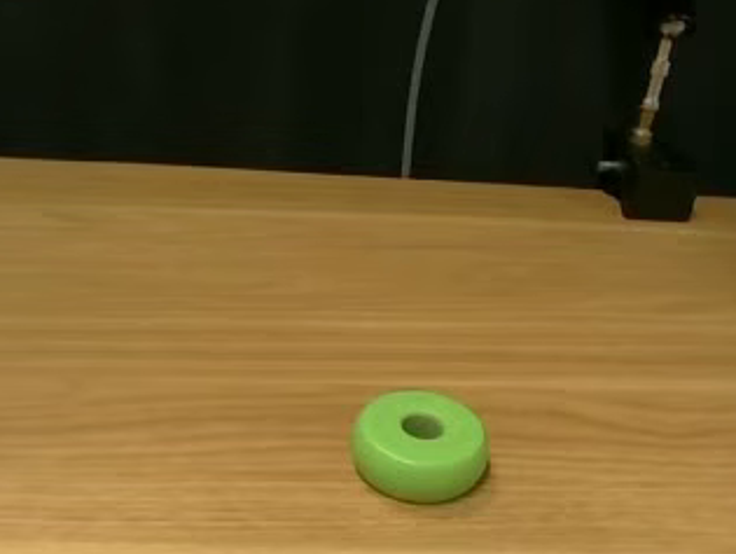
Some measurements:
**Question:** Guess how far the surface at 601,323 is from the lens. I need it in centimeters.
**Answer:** 47.5 centimeters

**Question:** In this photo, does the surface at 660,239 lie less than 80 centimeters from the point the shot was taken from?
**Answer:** Yes

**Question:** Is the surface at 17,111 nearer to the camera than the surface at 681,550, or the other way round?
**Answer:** The surface at 681,550

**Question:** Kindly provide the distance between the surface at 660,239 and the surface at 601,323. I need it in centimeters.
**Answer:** 13.0 centimeters

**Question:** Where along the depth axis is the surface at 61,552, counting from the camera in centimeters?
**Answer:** 29.7 centimeters

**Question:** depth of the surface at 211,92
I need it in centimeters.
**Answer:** 66.1 centimeters

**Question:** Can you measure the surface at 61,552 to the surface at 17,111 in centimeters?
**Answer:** 43.7 centimeters

